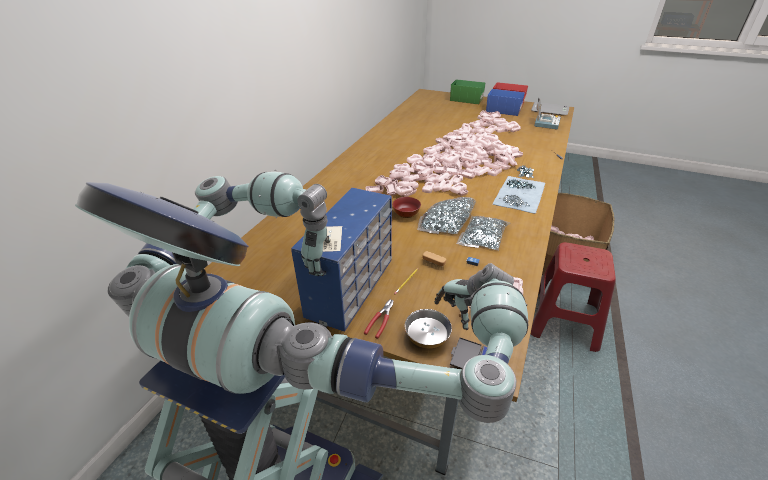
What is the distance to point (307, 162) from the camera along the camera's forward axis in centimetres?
265.8

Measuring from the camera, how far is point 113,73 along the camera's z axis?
140.5 cm

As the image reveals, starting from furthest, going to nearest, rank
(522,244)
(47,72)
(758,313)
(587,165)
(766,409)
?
1. (587,165)
2. (758,313)
3. (766,409)
4. (522,244)
5. (47,72)

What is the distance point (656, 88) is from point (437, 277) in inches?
130.19

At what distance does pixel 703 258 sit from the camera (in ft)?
9.250

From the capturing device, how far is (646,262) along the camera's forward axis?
2.791 meters

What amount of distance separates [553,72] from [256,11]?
9.618 ft

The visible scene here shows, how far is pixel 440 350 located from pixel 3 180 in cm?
137.7

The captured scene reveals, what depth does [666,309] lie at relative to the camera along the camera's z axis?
8.018 ft

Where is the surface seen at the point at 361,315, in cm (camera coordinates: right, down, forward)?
(-7.7, 25.9, 141.8)

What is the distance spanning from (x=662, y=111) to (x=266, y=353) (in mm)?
4178

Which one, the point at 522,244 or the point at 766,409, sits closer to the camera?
the point at 522,244

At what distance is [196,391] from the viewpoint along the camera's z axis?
892 mm

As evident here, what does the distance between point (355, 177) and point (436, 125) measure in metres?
0.892

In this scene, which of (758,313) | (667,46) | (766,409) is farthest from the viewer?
(667,46)

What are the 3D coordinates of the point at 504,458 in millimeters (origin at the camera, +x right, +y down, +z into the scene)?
(513, 931, 1762)

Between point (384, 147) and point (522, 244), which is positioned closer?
point (522, 244)

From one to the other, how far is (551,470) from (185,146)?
204.8cm

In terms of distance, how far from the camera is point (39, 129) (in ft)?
4.079

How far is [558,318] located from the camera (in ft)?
7.858

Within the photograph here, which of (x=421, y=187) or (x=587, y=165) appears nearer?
(x=421, y=187)

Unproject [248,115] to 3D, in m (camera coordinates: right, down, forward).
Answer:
(-0.674, -0.619, 2.058)

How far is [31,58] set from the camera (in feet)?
3.885
